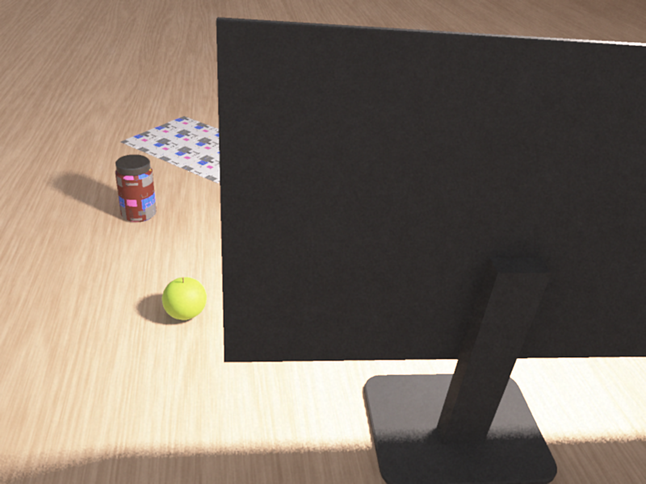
<question>which is deeper the jar near <136, 188> or the monitor near <433, 222>
(A) the monitor
(B) the jar</question>
<answer>B</answer>
<question>Find the distance between the monitor near <433, 222> and the jar near <136, 188>.
(A) 25.6 in
(B) 6.4 in
(C) 10.1 in
(D) 16.1 in</question>
<answer>A</answer>
<question>I want to know how far the surface at <328, 356> is from the camera.
(A) 13.3 in
(B) 25.0 in</question>
<answer>B</answer>
<question>Give me the depth of the surface at <346, 216>.
(A) 80.8 in
(B) 41.0 in
(C) 10.6 in
(D) 20.8 in</question>
<answer>D</answer>
<question>How far away from the viewer does the surface at <144, 220> sit?
(A) 41.8 in
(B) 76.4 in
(C) 139.6 in
(D) 22.9 in</question>
<answer>A</answer>
<question>Please compute the straight-line distance between the surface at <144, 220> and the surface at <443, 291>.
(A) 48.7 in
(B) 26.0 in</question>
<answer>B</answer>
